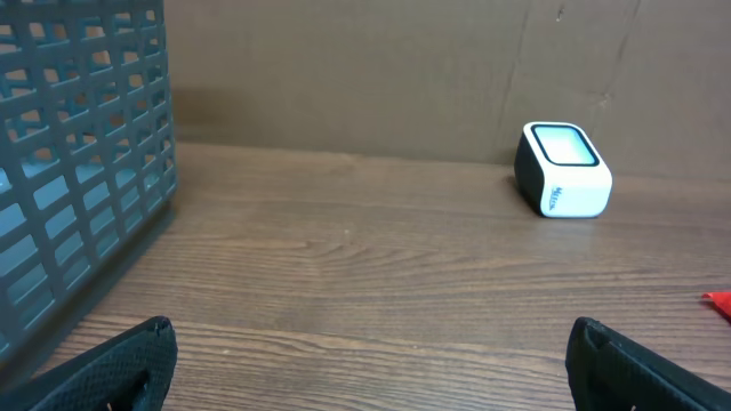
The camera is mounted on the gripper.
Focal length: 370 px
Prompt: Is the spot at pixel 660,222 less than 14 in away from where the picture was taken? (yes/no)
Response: No

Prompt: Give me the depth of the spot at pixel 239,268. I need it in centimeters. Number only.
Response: 35.8

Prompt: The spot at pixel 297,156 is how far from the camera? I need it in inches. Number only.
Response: 23.4

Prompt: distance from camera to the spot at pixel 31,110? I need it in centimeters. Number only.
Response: 21.6

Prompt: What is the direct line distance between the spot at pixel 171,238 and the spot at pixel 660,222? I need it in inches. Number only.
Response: 23.4

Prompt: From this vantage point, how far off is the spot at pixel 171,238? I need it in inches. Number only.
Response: 15.6

